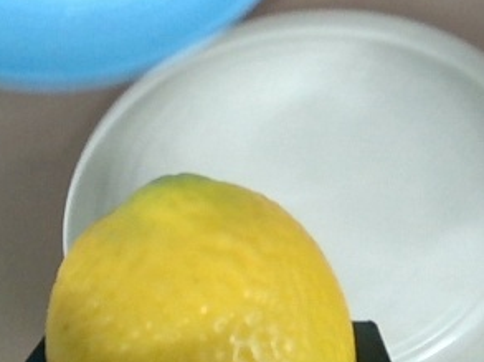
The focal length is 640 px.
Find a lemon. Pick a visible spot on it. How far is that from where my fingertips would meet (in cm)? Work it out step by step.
Where the fingertips would meet: pixel (214, 344), depth ~ 16.4 cm
Lemon: pixel (204, 347), depth ~ 11.2 cm
Ahead = object depth - fingertip depth = 11.2 - 16.4 = -5.2 cm
Right of the fingertips ~ 0.2 cm
Down from the fingertips ~ -1.8 cm
Total distance = sqrt(ahead**2 + right**2 + down**2) = sqrt((-5.2)**2 + 0.2**2 + (-1.8)**2) = 5.5 cm
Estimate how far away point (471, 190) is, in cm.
26.9
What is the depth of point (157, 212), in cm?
13.1
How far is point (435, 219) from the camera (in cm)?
27.3
